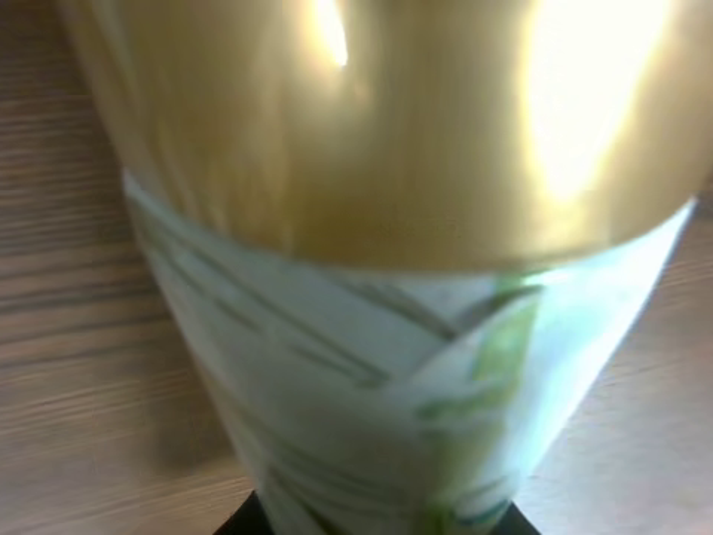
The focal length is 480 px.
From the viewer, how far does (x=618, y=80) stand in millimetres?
150

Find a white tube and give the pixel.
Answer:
(407, 370)

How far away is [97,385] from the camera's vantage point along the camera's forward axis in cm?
16.2

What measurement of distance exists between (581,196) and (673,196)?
0.047 m

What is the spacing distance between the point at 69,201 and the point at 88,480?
105 millimetres

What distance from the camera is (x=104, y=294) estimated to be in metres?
0.150

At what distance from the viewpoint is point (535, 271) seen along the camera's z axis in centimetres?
16.2

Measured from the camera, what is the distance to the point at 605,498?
26.1cm

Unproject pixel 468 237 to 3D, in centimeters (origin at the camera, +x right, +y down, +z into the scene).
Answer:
(3.5, -0.9, 14.8)

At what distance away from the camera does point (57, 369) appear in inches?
6.16

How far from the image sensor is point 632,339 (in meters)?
0.213

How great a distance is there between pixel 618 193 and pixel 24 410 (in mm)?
213

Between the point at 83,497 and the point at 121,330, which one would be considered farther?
the point at 83,497

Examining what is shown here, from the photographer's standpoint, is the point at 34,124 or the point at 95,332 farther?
the point at 95,332

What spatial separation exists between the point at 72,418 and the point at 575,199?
18.5 cm

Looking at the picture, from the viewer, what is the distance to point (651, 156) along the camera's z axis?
166 mm

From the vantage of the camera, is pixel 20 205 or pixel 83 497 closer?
pixel 20 205

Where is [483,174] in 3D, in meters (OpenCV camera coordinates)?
(0.038, -0.028, 0.142)
